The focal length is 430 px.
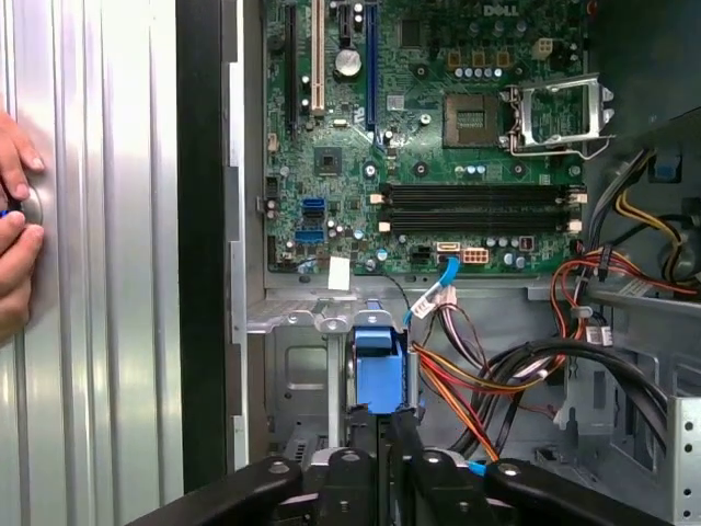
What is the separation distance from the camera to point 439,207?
335mm

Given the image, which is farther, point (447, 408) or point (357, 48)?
point (447, 408)

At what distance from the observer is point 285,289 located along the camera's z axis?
0.35 m

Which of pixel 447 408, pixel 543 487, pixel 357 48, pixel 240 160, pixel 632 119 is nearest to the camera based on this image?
pixel 543 487

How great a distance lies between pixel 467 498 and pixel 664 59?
0.29 meters

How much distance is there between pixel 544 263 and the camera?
33.9cm

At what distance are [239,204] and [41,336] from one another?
291 millimetres

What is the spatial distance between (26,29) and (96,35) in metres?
0.06

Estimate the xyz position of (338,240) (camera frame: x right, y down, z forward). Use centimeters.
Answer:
(-0.9, -2.2, 33.9)

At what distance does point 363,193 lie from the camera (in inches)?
13.33

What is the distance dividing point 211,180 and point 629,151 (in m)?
0.31

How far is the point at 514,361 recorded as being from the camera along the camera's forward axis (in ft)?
0.98

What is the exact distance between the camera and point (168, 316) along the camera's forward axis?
36.3 centimetres

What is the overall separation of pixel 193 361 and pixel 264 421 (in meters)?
0.18

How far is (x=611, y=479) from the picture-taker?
0.30 m

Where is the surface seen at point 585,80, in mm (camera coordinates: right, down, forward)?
(171, -136, 312)

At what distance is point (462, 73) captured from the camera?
13.15 inches

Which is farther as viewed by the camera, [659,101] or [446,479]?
[659,101]

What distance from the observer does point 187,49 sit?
180 mm

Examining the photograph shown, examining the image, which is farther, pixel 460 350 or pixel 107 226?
pixel 107 226

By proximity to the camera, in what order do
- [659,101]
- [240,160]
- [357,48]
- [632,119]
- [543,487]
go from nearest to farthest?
[543,487] < [240,160] < [659,101] < [632,119] < [357,48]

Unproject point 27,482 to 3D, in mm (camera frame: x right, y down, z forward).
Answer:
(-277, 184, 368)

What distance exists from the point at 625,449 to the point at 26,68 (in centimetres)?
54.2
